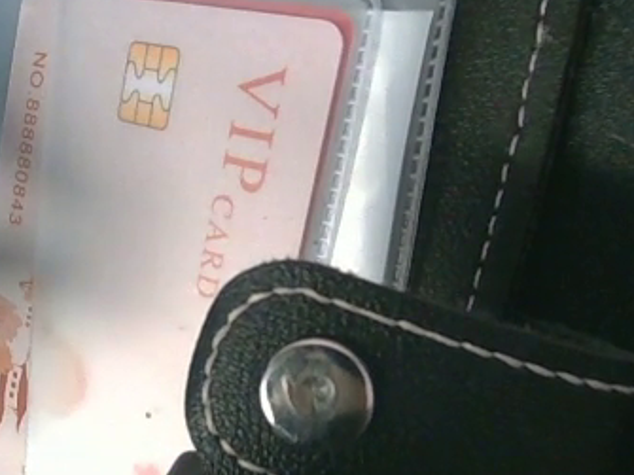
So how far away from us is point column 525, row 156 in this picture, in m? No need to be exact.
It's about 0.08 metres away.
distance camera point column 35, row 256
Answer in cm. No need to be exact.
Point column 35, row 256 sits about 11 centimetres away.
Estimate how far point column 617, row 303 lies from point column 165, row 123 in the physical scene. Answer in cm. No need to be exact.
It's about 6 centimetres.
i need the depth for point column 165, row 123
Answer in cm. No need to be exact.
About 10 centimetres from the camera.
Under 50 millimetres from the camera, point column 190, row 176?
Nope.
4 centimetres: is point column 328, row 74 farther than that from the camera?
Yep.
